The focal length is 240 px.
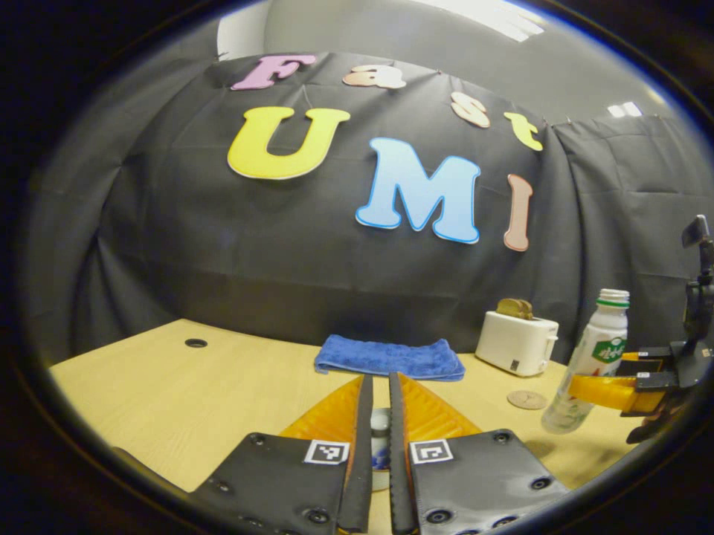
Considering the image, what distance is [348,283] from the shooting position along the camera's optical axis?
66.1 cm

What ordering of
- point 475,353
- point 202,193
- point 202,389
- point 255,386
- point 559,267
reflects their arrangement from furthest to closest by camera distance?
point 559,267, point 475,353, point 202,193, point 255,386, point 202,389

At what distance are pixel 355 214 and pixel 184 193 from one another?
0.58 meters

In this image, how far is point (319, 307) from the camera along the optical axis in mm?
659

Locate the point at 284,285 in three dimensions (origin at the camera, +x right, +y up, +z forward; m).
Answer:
(-0.204, -0.056, 0.641)

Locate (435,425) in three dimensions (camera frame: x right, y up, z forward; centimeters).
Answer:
(2.9, -6.9, 6.8)

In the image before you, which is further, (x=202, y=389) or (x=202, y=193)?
(x=202, y=193)

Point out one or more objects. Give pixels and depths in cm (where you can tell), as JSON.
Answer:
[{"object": "water bottle", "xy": [587, 360]}, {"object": "blue towel", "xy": [390, 358], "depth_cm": 56.0}, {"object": "coaster", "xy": [527, 400], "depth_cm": 34.1}, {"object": "teapot lid", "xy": [380, 431], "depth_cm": 7.0}]

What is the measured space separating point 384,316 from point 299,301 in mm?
252

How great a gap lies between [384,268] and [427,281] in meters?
0.14

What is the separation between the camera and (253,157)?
62.8 cm

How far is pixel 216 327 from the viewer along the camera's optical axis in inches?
25.76

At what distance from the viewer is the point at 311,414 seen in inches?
3.25

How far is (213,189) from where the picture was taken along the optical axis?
1.998 feet

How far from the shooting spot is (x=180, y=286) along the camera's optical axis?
608mm

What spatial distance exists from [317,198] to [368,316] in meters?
0.41

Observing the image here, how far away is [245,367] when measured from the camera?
0.45 m

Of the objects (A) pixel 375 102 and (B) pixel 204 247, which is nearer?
(B) pixel 204 247
